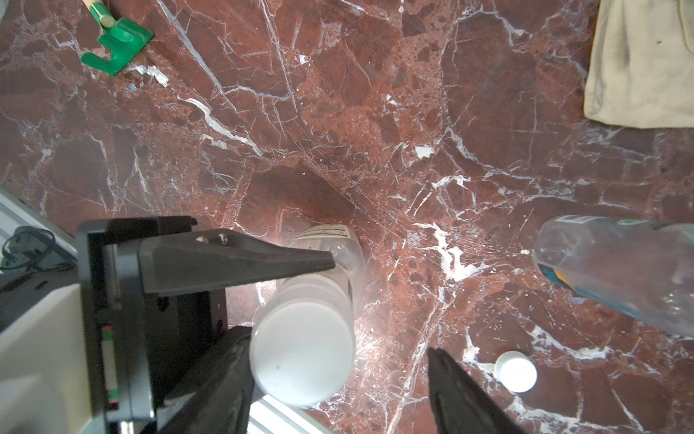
In the plane at right angles to the fingers, the tool must move to align with the white bottle cap at pixel 514,368 by 19.9 cm to the right and 17.9 cm down.
The side offset from the fingertips to the labelled bottle at pixel 625,261 works out to 21.5 cm to the right.
From the viewpoint of this photo, the labelled bottle at pixel 625,261 is 18.4 cm away.
